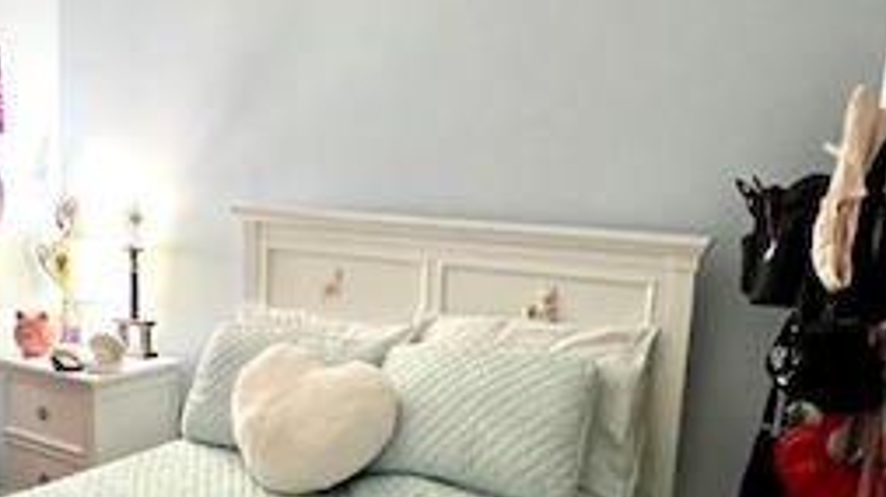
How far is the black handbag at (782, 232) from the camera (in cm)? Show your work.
Edge pixels: (782, 184), (782, 308)
Physical size ≈ 25.2 cm
Size in the image = 308 - 184 = 124 px
Focal length ≈ 910 px
Distance from the camera = focal length × physical size / size in the image = 910 × 25.2 / 124 = 184.9 cm
